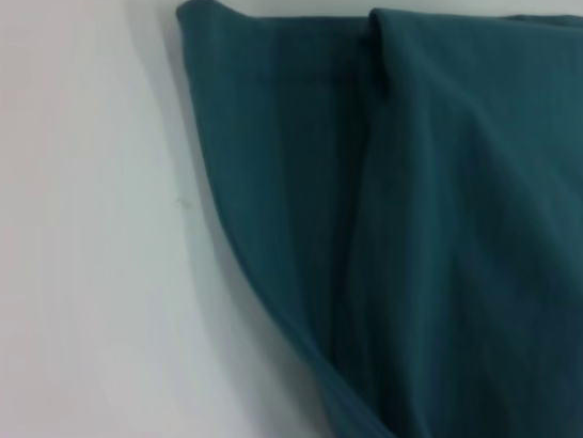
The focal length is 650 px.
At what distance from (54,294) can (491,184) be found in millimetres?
135

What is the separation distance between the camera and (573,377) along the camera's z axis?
0.20 metres

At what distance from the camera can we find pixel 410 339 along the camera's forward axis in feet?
0.63

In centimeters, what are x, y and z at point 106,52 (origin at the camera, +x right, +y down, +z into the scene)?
(-5.6, -5.0, 19.6)

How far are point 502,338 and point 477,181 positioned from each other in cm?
5.0

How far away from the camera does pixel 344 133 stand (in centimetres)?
21.9

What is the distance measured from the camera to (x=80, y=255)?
0.586ft

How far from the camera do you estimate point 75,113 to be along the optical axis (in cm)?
18.8

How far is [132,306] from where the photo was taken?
18.2cm

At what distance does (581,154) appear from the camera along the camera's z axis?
246mm

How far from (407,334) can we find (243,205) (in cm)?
6.2

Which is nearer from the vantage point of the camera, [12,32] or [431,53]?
[12,32]

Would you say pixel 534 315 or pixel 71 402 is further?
pixel 534 315

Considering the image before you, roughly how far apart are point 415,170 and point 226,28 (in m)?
0.08

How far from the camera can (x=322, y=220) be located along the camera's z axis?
207 millimetres

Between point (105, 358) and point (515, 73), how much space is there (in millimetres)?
176

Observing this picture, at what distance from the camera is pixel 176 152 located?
0.650 feet

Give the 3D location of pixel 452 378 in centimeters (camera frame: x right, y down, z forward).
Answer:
(4.8, 4.8, 19.7)

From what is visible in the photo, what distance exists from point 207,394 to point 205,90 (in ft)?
0.30

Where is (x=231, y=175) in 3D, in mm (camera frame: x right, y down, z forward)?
(-18, -13, 199)
